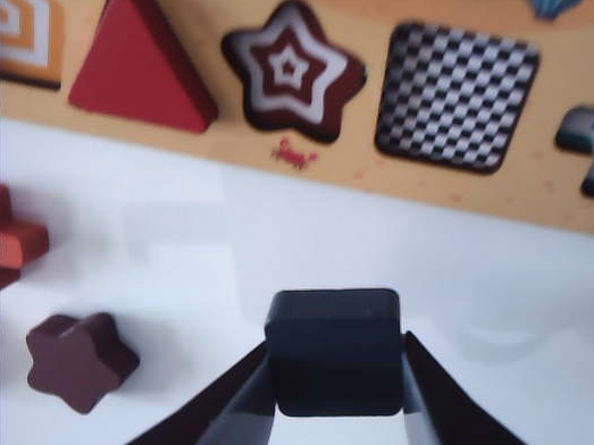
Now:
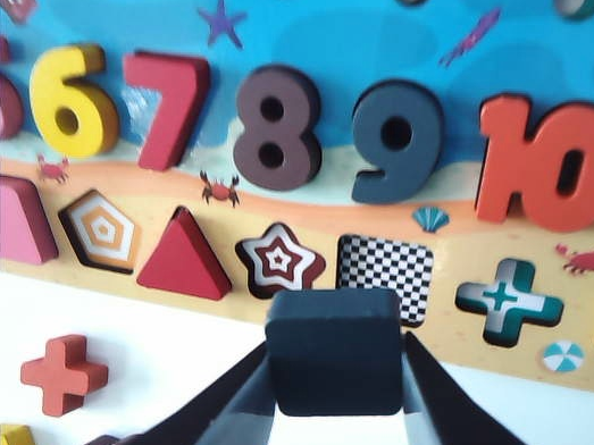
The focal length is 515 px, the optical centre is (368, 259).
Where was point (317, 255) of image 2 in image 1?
[351, 61]
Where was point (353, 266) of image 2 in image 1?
[406, 80]
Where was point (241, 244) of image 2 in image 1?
[230, 39]
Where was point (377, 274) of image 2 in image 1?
[441, 93]
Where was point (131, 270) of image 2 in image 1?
[57, 84]
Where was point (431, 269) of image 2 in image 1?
[527, 85]
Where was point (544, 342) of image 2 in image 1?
out of view
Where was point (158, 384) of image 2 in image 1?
[121, 247]
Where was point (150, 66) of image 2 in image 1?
out of view
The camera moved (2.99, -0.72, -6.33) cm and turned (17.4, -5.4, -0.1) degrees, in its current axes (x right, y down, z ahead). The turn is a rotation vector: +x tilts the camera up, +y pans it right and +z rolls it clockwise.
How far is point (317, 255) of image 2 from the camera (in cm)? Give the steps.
In image 1: (351, 61)
Lens distortion: small
Corrected for the turn = (351, 61) rotated by (-17.4, 5.4, 0.1) degrees = (400, 226)
Parallax in x = 400 - 317 = 83 px
Pixels from centre = 400 - 368 = 32 px
Depth = (focal length · move right - pixels from centre · move ahead) / parallax = (515 · 2.99 - 32 · (-6.33)) / 83 = (1539.85 - (-202.56)) / 83 = 1742.41 / 83 = 21.0 cm
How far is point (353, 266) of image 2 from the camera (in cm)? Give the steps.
In image 1: (406, 80)
Lens distortion: small
Corrected for the turn = (406, 80) rotated by (-17.4, 5.4, 0.1) degrees = (452, 242)
Parallax in x = 452 - 353 = 99 px
Pixels from centre = 452 - 368 = 84 px
Depth = (focal length · move right - pixels from centre · move ahead) / parallax = (515 · 2.99 - 84 · (-6.33)) / 99 = (1539.85 - (-531.72)) / 99 = 2071.57 / 99 = 20.9 cm
